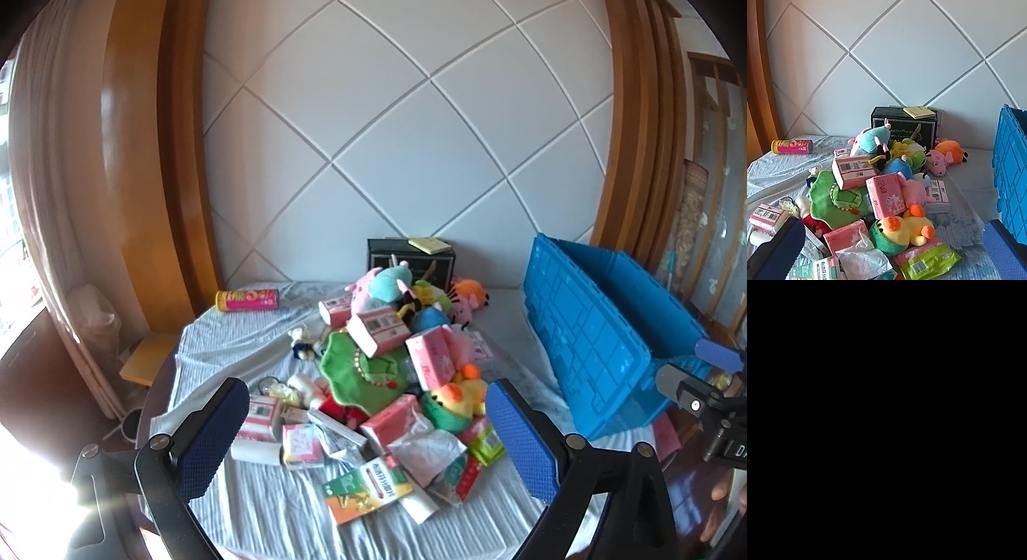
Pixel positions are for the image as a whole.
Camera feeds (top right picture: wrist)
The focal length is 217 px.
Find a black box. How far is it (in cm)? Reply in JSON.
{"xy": [905, 128], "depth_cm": 91.1}
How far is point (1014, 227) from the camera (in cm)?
44.2
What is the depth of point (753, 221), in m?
0.587
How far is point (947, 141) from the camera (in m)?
0.918
